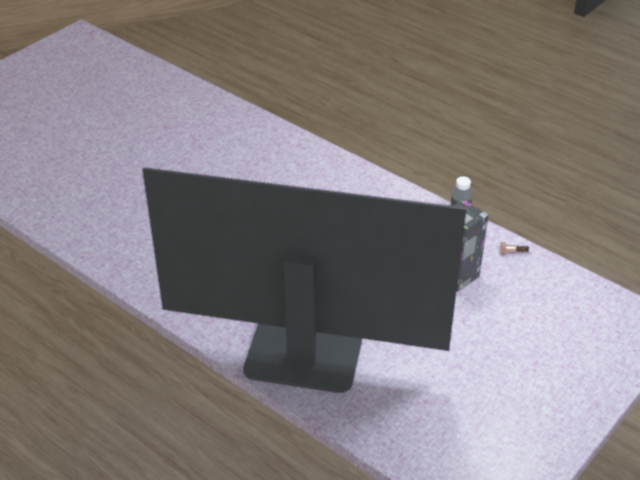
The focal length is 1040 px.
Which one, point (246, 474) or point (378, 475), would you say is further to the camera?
point (246, 474)

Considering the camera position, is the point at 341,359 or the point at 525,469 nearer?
the point at 525,469

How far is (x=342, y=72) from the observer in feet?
13.526

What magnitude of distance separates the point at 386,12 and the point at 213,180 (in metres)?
2.815

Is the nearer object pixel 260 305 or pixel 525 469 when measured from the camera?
pixel 525 469

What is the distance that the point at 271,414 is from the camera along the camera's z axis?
9.351 feet

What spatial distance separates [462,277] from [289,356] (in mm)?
420

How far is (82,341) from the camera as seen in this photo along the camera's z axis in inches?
120.14

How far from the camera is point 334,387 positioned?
202.8 centimetres

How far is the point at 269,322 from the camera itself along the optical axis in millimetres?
2053

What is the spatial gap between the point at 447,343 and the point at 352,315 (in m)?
0.189

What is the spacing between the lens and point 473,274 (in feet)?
7.366

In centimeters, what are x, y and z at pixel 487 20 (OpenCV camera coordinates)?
(70.9, -92.9, 442.3)

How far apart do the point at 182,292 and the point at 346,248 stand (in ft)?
1.203

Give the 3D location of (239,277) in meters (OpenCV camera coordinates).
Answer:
(-0.153, 0.071, 1.986)

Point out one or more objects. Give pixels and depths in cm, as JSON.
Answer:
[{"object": "bolt", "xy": [512, 248], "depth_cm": 231.5}]

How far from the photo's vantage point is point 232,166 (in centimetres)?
256.5

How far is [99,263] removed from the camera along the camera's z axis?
2.306 m
